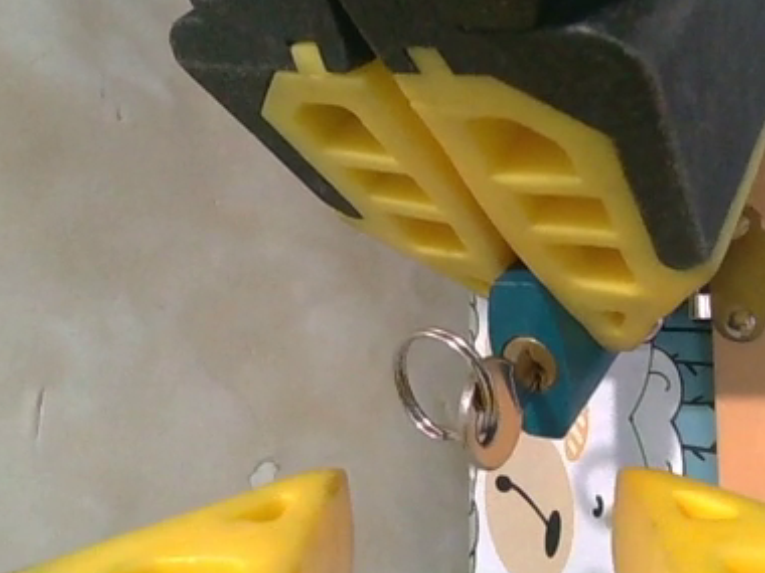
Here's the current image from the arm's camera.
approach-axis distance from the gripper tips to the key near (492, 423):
10 millimetres
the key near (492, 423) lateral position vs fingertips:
right by 1 millimetre
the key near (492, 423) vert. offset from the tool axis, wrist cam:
up by 4 millimetres
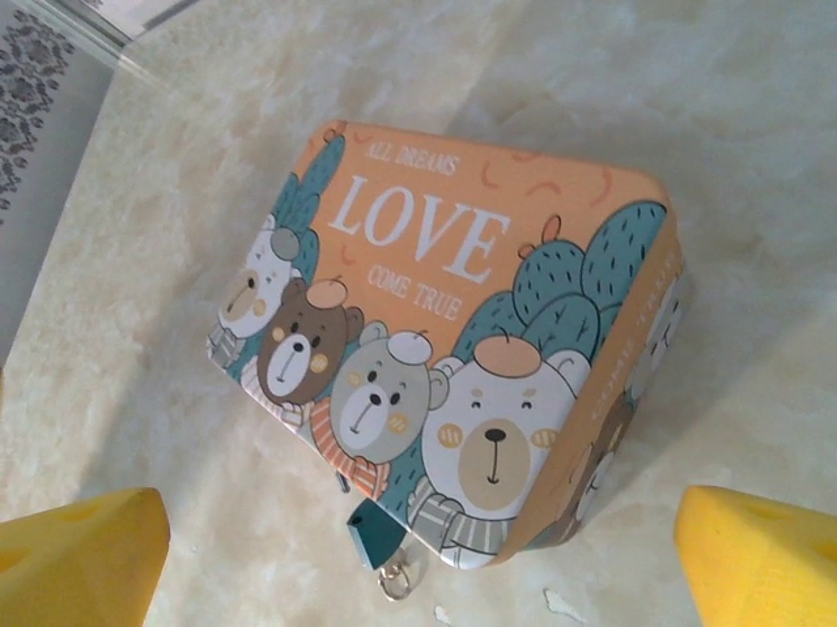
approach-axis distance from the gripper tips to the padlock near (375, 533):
86 millimetres
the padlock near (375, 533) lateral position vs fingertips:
left by 18 millimetres
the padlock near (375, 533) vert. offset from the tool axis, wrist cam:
down by 102 millimetres
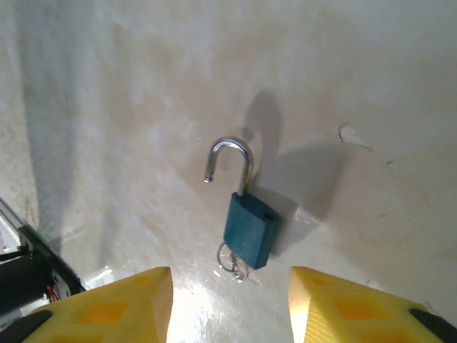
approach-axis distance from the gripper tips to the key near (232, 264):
40 millimetres
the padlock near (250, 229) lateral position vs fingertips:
right by 8 millimetres
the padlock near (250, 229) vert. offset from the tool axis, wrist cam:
up by 2 millimetres
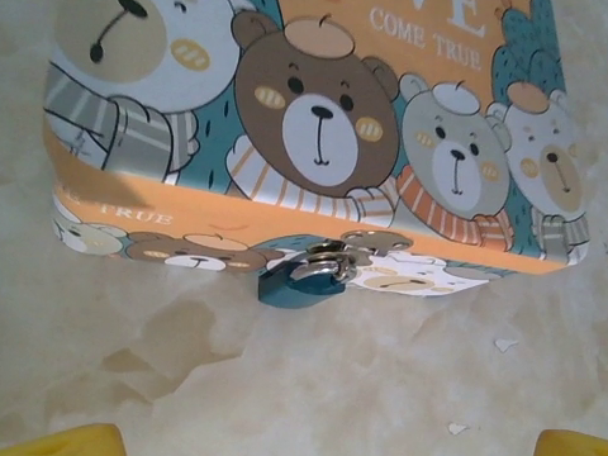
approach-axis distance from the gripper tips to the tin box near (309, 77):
74 millimetres
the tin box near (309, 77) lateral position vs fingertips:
left by 5 millimetres
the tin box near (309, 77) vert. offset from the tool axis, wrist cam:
up by 60 millimetres
